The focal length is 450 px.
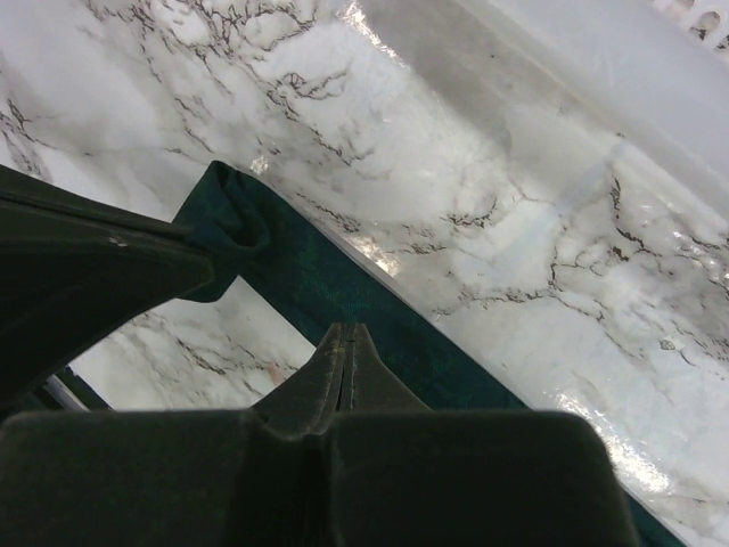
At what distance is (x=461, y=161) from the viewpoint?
0.168m

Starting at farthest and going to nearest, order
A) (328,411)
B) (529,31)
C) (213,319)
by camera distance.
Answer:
(213,319) > (529,31) > (328,411)

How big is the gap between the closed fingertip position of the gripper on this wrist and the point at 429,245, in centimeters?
5.3

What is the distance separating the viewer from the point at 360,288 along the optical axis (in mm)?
185

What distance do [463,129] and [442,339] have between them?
3.22 inches

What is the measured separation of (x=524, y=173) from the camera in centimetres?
16.3

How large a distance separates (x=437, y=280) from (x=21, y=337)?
0.138 metres

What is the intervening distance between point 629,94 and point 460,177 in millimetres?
61

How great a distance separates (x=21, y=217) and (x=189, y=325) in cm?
12.2

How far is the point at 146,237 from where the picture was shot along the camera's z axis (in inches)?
5.24

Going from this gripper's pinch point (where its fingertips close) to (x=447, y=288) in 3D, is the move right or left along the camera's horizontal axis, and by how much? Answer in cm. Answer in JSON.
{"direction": "right", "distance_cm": 3.8}

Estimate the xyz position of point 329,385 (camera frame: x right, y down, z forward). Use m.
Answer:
(-0.008, 0.023, 0.092)

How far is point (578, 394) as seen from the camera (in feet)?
0.565

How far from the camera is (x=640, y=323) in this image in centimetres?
16.1

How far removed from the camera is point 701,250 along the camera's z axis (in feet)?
0.494

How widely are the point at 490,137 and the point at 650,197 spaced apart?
0.193ft

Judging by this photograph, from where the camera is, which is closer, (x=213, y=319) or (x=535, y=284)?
(x=535, y=284)

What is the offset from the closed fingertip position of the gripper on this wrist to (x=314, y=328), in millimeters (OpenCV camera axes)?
(-17, 3, 46)

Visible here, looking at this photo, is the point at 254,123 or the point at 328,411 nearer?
the point at 328,411

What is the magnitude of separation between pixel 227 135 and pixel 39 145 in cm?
11.3

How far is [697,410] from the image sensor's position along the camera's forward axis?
0.161 metres

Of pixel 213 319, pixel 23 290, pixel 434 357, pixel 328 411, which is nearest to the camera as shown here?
pixel 328 411

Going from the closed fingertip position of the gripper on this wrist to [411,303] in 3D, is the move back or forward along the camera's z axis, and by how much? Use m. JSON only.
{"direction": "forward", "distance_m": 0.036}

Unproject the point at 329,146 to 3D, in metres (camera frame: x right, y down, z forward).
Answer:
(-0.015, -0.053, 0.182)

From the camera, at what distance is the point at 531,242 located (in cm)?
16.6

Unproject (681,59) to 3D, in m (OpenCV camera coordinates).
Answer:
(0.099, -0.068, 0.140)

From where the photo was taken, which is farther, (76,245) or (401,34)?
(401,34)
